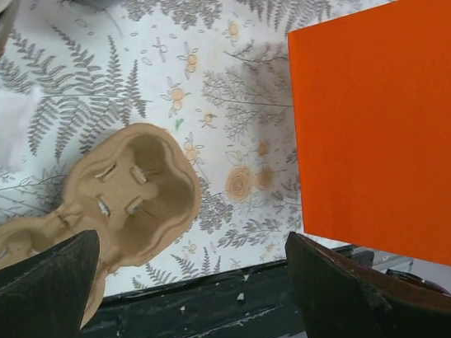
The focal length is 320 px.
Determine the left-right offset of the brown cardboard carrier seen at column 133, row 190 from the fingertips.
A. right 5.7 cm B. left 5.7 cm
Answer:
B
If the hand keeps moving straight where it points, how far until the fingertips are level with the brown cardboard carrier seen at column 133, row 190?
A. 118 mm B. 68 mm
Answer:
A
